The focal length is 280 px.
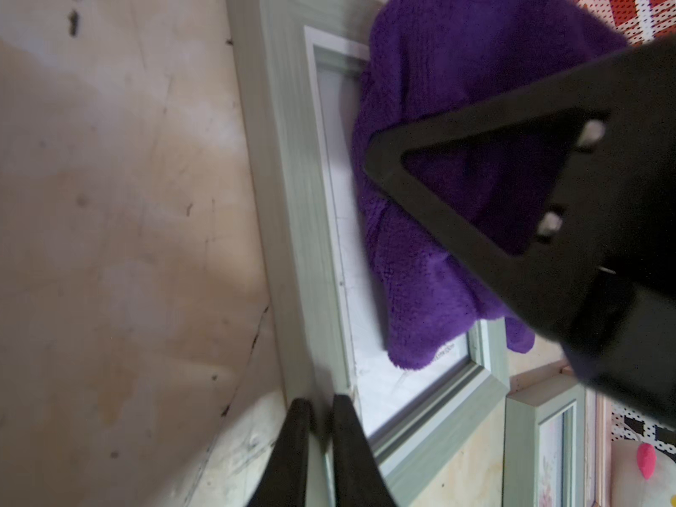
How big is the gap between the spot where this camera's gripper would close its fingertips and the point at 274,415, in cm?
2.0

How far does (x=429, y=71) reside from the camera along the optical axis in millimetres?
95

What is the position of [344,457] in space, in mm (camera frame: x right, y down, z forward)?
(1, 45, 68)

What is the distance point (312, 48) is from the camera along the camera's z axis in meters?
0.101

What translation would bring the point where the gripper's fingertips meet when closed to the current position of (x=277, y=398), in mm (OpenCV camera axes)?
(-15, 1, 10)

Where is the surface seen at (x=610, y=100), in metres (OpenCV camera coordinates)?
(0.063, -0.033, 0.071)

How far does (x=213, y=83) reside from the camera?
3.52 inches

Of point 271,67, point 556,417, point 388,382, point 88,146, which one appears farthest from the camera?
point 556,417

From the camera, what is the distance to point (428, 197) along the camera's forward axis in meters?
0.096

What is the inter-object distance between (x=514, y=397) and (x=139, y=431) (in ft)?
0.869

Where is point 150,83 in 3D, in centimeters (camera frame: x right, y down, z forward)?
(-5.5, -4.6, 7.8)

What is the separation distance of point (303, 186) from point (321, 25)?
5.7 cm

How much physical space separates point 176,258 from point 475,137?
0.324 ft

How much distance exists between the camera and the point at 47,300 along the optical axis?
64mm

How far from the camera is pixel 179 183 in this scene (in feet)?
0.271

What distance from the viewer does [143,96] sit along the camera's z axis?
7.6cm

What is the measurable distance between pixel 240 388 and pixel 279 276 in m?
0.038

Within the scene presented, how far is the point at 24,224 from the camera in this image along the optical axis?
0.200ft

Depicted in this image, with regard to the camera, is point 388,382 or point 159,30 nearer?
point 159,30

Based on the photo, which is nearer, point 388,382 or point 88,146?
point 88,146

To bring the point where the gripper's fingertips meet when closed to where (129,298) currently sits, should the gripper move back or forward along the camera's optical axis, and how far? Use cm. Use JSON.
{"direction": "back", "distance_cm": 2.1}

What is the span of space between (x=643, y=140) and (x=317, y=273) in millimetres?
86

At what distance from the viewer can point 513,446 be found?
0.784 feet

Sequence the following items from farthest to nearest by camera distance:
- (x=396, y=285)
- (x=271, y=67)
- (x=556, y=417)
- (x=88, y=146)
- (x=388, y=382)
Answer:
(x=556, y=417) → (x=388, y=382) → (x=396, y=285) → (x=271, y=67) → (x=88, y=146)

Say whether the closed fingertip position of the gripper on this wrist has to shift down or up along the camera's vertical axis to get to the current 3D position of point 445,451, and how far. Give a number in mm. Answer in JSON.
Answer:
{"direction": "down", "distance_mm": 50}

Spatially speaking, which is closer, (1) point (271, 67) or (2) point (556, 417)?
(1) point (271, 67)

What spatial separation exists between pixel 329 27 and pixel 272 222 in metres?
0.072
